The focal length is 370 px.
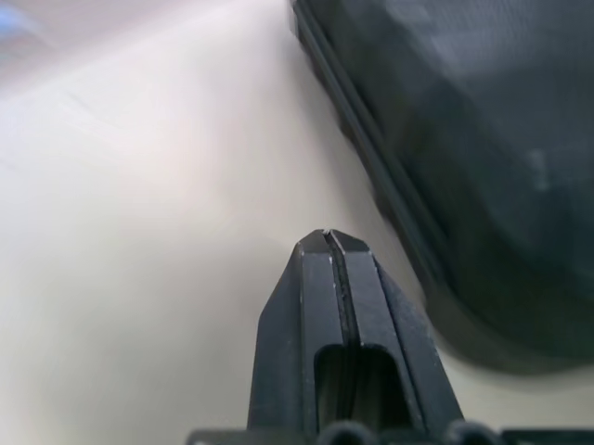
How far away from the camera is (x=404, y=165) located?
0.101 meters

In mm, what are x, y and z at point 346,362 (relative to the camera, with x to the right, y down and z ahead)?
(8, 23, 60)

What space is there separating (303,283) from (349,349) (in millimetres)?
14

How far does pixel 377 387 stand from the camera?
61 millimetres

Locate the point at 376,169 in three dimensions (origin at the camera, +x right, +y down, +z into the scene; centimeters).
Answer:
(2.3, -1.6, 10.7)

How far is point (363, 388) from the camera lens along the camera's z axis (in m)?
0.063

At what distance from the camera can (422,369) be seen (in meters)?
0.058

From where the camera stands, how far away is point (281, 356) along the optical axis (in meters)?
0.057

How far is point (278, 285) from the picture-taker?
70 mm

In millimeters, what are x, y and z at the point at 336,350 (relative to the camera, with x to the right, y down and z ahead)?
(6, 20, 59)

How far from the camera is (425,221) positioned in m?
0.094

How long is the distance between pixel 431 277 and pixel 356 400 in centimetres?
4.2

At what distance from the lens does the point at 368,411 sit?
0.063 meters

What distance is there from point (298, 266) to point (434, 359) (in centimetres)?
2.9

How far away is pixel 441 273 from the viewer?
91mm
